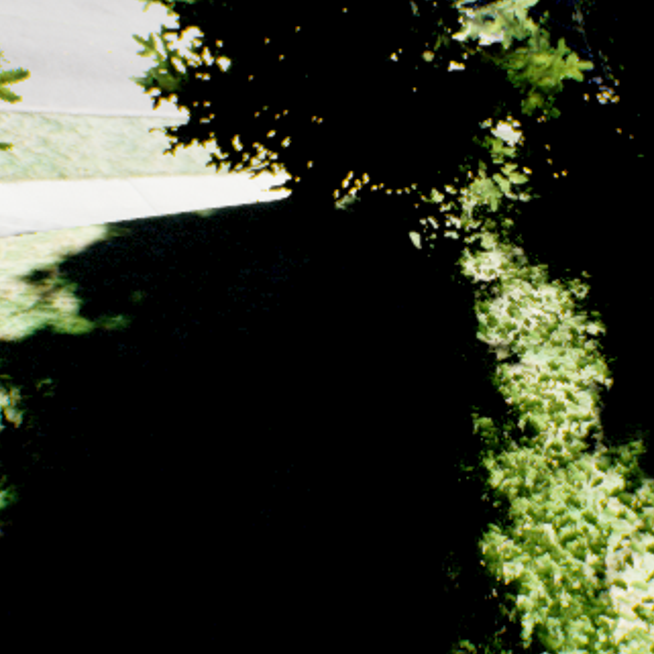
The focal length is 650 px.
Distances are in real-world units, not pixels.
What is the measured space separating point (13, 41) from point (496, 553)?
12.1m

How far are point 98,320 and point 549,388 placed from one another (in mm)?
3567

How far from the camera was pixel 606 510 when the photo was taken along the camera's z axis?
4134mm

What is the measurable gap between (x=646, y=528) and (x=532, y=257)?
12.6 ft

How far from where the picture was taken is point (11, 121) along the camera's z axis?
9413 mm

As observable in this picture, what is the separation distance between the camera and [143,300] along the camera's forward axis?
5364 millimetres

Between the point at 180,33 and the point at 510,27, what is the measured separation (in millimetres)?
3459

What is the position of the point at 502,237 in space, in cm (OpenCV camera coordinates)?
(217, -110, 768)

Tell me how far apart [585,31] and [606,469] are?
7.56 meters

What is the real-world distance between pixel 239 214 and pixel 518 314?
2.97 meters

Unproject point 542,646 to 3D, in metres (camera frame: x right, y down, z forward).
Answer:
(1.14, 1.67, 3.30)

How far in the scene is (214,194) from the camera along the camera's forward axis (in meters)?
9.24

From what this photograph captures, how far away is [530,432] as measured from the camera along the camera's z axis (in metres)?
4.79

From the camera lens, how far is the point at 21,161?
8596 mm

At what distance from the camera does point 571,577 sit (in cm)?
372

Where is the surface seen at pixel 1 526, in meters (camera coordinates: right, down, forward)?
(-1.59, 1.00, 3.63)

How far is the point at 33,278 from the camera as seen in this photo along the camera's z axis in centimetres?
537

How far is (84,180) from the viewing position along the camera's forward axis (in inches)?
340
